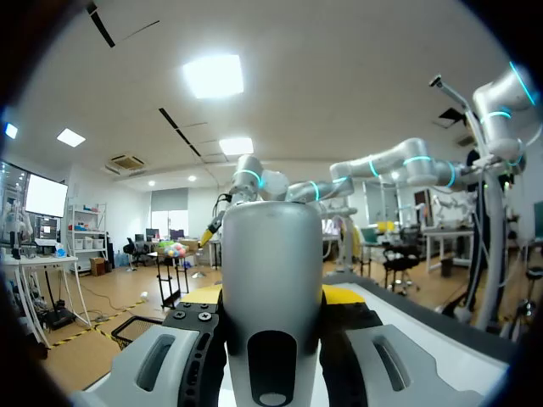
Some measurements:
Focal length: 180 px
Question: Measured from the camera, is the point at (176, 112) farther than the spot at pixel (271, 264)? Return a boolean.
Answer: true

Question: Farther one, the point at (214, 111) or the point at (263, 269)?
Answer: the point at (214, 111)

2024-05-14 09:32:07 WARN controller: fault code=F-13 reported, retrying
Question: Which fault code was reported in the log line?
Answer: The reported fault code was F-13.

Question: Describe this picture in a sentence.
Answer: A wide-angle view from a gripper shows a grey cylinder up close, with white robot arms, desks, chairs and shelves in a bright room behind it.

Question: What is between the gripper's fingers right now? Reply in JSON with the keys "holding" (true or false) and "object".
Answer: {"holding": true, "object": "grey cylinder with a black panel on its front"}

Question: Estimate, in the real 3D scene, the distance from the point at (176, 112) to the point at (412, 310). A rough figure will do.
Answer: 288 cm

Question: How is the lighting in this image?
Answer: The room is brightly lit by ceiling lights, and the corners of the image are dark.

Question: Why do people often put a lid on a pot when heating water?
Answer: A lid keeps heat and steam in, so the water boils faster.

